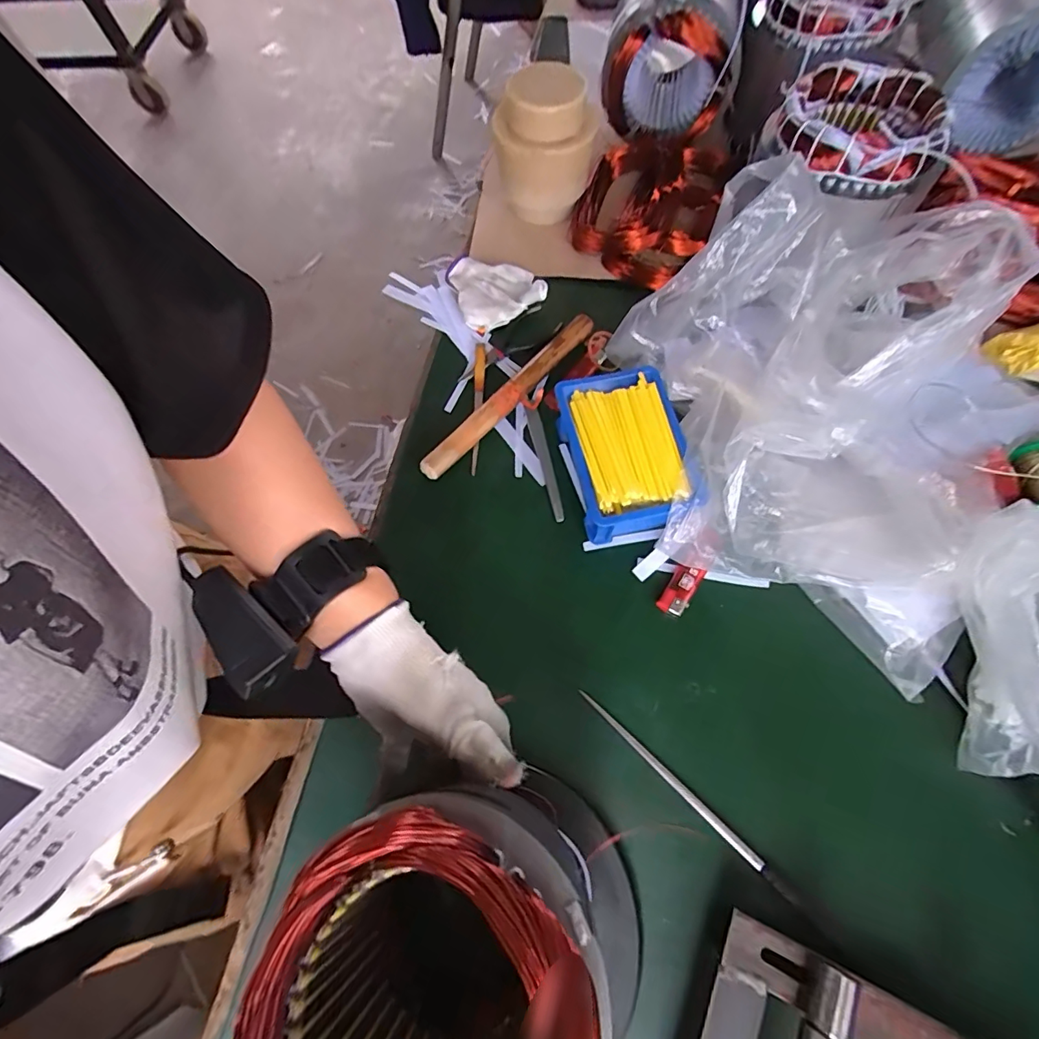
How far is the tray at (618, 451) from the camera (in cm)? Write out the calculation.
Endpoints: (618, 370), (649, 538)
Physical span ≈ 15.3 cm
Apparent span = √((649 - 618)² + (538 - 370)²) = 171 px
Focal length ≈ 500 px
Depth = focal length · physical span / apparent span = 500 · 15.3 / 171 = 44.7 cm
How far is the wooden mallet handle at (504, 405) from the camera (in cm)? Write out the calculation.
Endpoints: (424, 474), (592, 319)
Physical span ≈ 22.7 cm
Apparent span = √((592 - 424)² + (474 - 319)²) = 229 px
Depth = focal length · physical span / apparent span = 500 · 22.7 / 229 = 49.6 cm
